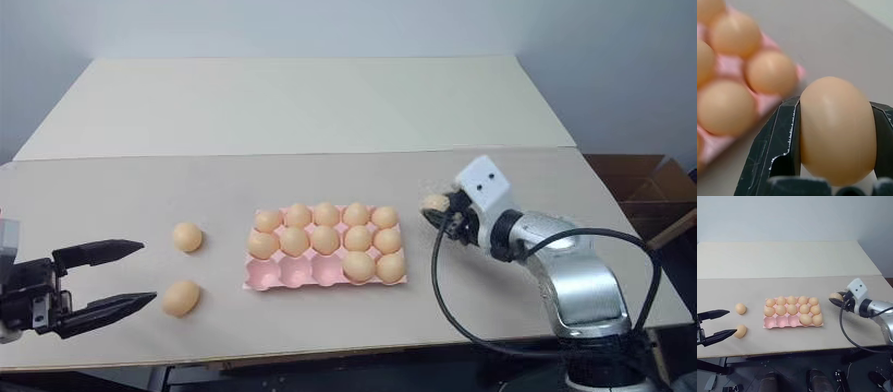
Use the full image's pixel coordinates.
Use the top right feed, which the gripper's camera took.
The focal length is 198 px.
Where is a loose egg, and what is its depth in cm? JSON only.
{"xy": [836, 129], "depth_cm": 7.4}
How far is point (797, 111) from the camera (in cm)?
7.7
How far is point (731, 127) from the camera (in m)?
0.13
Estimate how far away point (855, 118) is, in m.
0.08
